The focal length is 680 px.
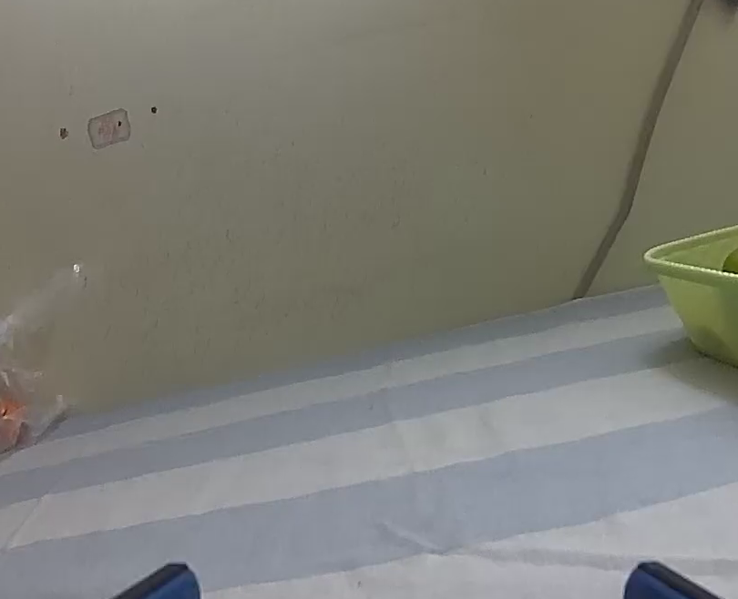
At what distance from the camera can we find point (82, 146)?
49.0cm

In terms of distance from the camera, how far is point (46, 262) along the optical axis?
508 millimetres

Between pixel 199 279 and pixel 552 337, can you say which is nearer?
pixel 552 337

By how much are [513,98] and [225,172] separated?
218 millimetres

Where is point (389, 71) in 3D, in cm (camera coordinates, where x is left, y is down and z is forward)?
(-1.3, -16.9, 48.0)

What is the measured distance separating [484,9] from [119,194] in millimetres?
305

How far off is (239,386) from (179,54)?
0.255 meters

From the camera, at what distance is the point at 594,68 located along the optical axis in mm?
477

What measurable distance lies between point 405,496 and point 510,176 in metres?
0.306

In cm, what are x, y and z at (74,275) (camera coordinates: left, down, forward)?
(23.6, -2.6, 51.0)

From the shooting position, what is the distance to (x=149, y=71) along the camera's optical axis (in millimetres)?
478

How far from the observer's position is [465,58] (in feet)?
1.568

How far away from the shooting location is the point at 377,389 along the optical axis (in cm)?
40.3

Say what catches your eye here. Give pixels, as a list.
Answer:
- cable (642,151)

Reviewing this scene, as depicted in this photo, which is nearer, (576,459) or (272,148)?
(576,459)

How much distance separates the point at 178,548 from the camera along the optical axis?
26.4cm

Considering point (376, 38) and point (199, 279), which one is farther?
point (199, 279)

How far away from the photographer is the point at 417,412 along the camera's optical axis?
34.2 cm
